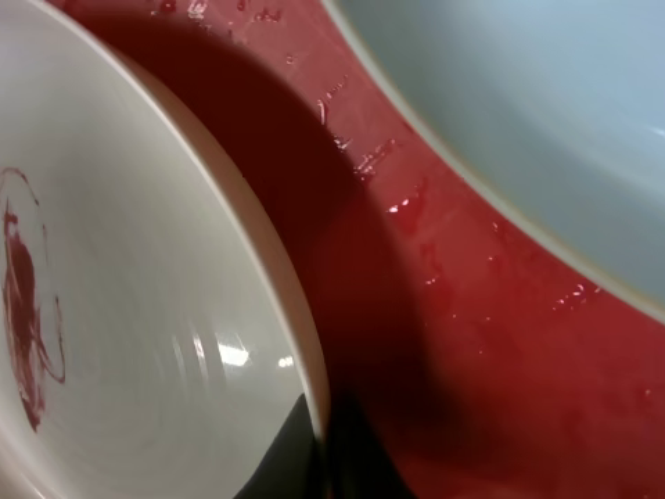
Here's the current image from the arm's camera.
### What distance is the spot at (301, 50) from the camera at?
0.080 metres

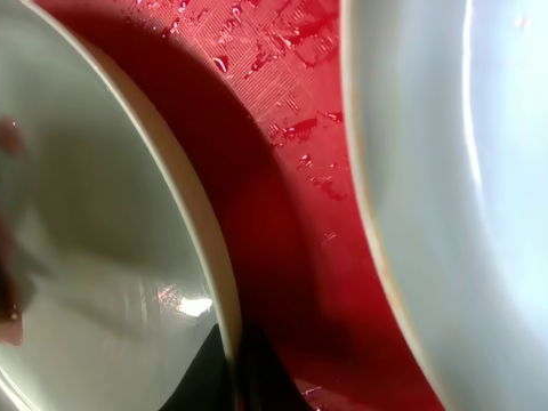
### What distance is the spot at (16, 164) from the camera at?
0.112 metres

